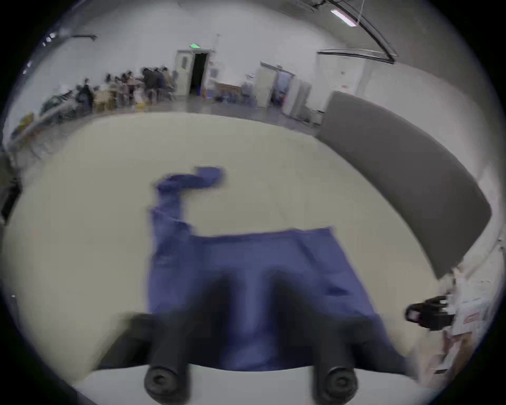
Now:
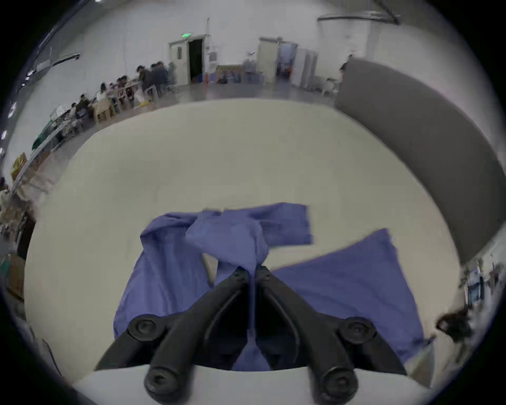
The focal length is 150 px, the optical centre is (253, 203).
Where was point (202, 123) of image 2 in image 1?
[198, 133]
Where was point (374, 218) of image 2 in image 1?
[333, 220]
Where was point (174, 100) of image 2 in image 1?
[171, 107]
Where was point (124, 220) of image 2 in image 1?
[124, 192]
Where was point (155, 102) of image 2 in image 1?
[152, 106]
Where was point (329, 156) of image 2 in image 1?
[299, 172]
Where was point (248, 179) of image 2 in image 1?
[231, 179]
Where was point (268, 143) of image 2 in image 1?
[251, 157]
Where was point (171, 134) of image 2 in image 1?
[171, 136]
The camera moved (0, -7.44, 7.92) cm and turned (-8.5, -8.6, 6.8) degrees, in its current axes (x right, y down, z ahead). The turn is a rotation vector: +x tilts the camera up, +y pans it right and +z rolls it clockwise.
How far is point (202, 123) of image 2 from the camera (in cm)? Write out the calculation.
Match in image 1: (198, 133)
Lens distortion: too large to triangulate
Depth ≈ 53.7 cm
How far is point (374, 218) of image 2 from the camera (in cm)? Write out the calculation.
Match in image 1: (333, 220)
Lens distortion: too large to triangulate
Depth ≈ 29.4 cm
